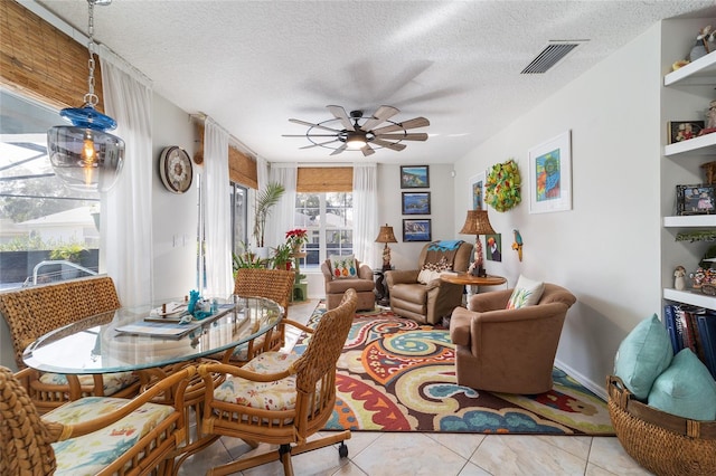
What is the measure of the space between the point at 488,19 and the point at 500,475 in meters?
2.51

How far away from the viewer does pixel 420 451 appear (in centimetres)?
171

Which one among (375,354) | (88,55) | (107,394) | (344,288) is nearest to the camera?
(107,394)

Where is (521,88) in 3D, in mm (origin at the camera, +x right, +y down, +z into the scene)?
(1454, -1325, 2689)

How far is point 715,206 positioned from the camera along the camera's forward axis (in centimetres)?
175

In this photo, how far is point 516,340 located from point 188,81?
10.6 ft

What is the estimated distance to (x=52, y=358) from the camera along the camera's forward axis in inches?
49.1

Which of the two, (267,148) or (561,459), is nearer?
(561,459)

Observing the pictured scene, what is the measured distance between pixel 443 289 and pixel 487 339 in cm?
175

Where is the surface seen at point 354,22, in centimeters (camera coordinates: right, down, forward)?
(-2, -127, 179)

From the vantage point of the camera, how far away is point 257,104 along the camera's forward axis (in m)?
2.96

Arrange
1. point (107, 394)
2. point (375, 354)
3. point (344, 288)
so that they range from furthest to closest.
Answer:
point (344, 288) → point (375, 354) → point (107, 394)

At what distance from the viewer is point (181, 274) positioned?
10.1 feet

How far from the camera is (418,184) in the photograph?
5.60 meters

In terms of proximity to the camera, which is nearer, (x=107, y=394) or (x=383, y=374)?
(x=107, y=394)

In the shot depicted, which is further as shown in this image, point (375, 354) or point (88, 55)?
point (375, 354)

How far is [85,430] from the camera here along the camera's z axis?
0.94 metres

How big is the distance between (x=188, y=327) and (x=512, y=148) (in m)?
3.69

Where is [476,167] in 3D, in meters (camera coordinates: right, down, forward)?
(1.81, -1.09, 4.65)

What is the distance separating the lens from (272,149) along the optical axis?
181 inches

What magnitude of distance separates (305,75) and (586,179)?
240 cm

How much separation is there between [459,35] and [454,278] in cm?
230

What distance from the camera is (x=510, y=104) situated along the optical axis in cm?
303
